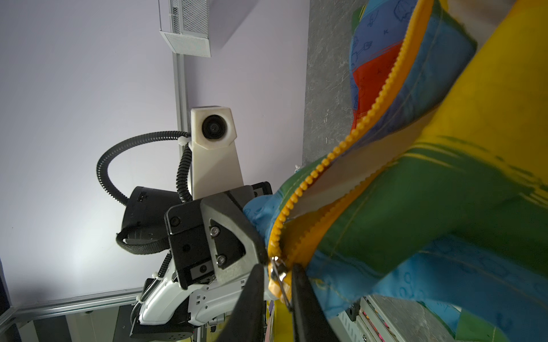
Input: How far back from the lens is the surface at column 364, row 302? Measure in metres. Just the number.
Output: 0.351
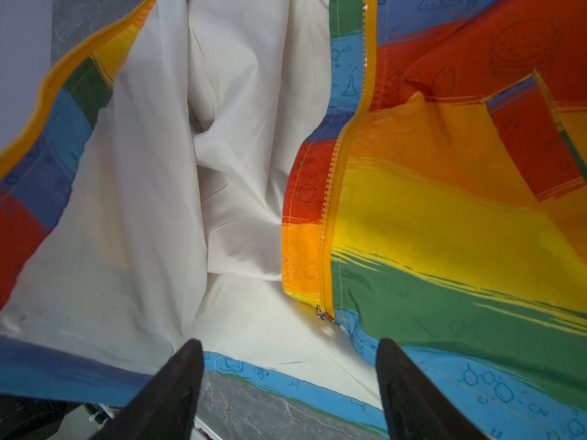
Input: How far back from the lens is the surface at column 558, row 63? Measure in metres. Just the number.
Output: 0.121
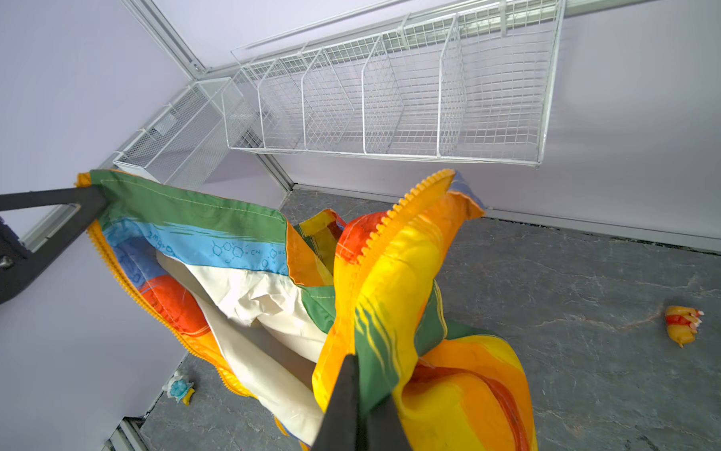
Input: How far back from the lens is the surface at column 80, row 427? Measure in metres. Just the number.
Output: 0.606
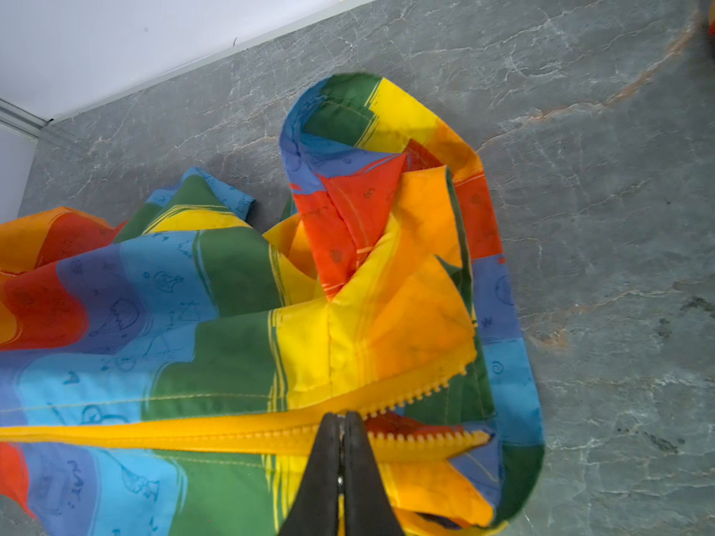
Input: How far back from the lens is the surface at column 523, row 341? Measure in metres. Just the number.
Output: 0.197
